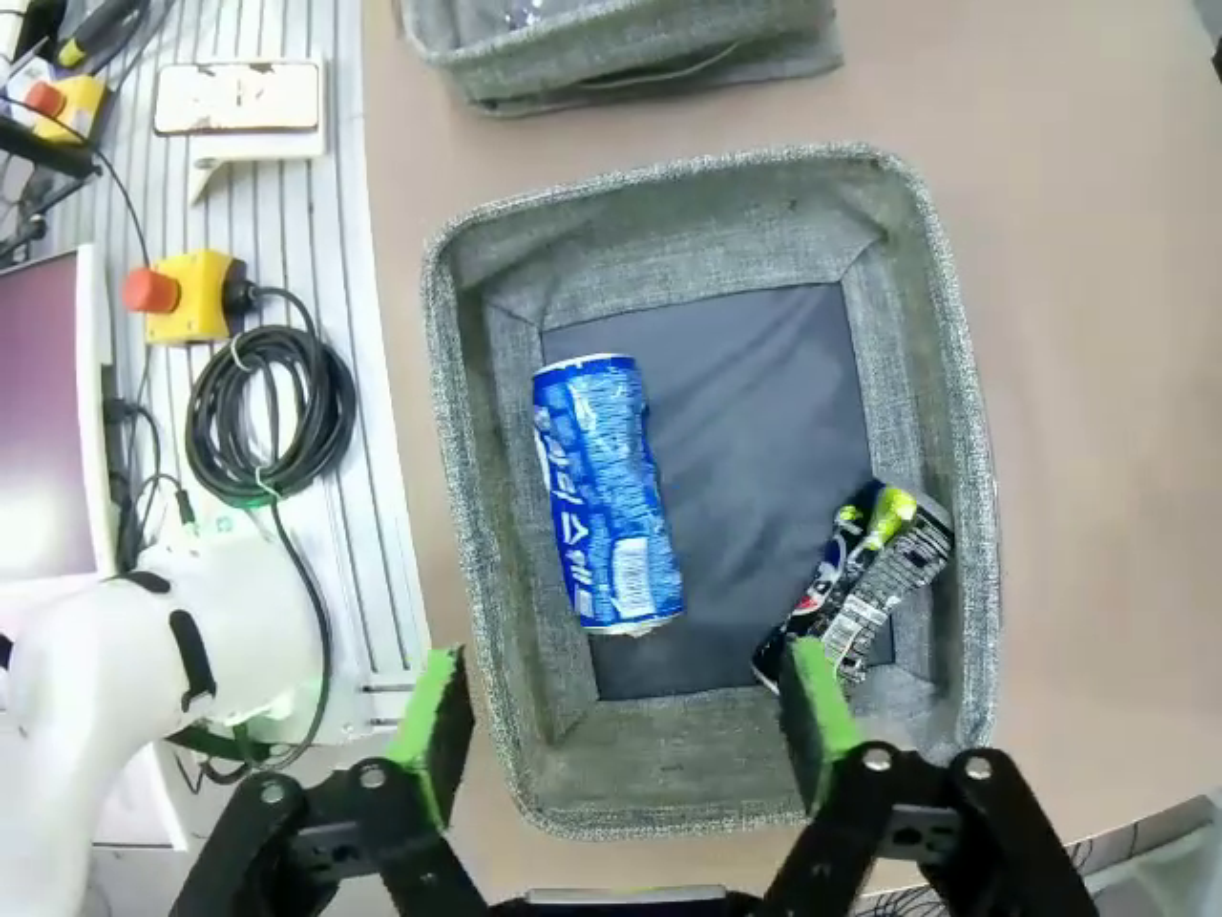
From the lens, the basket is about 28.8 cm away.
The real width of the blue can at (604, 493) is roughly 5.3 cm.
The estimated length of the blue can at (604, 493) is 13.2 cm.
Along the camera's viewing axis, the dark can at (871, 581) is 29.2 cm out.
